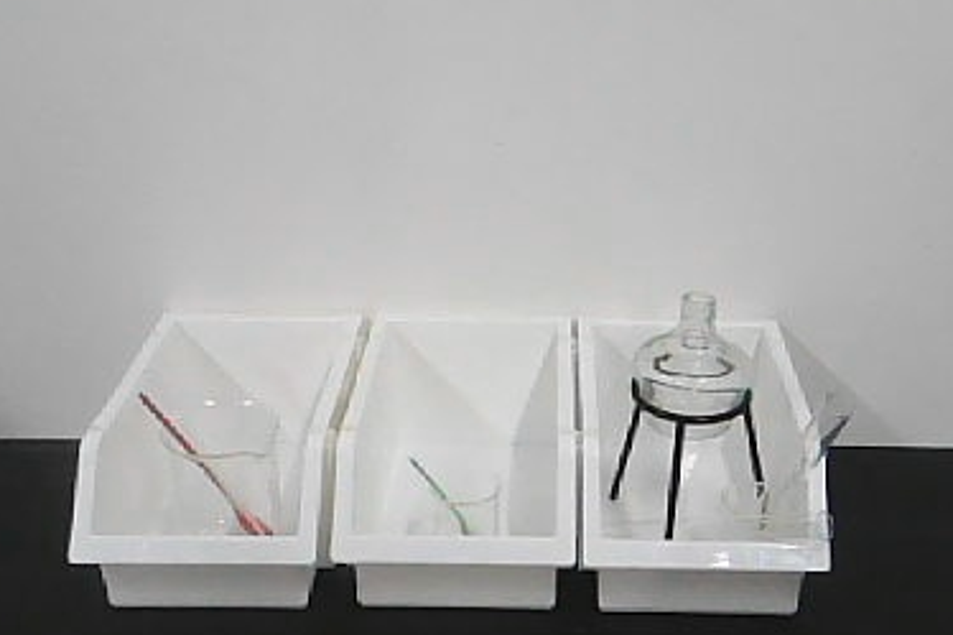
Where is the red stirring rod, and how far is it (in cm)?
(230, 501), 89.8 cm
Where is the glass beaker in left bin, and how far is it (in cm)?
(238, 439), 98.2 cm
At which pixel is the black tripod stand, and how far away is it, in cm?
(681, 419), 83.2 cm
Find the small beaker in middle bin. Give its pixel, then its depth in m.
(449, 511), 0.900 m
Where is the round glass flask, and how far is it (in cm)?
(694, 371), 82.6 cm
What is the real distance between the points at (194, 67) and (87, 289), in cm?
20.2
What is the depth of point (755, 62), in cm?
88.5
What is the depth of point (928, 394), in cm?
99.1
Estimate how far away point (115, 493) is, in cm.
81.8
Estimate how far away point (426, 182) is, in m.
0.929
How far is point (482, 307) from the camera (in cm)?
96.9
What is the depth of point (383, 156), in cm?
92.2
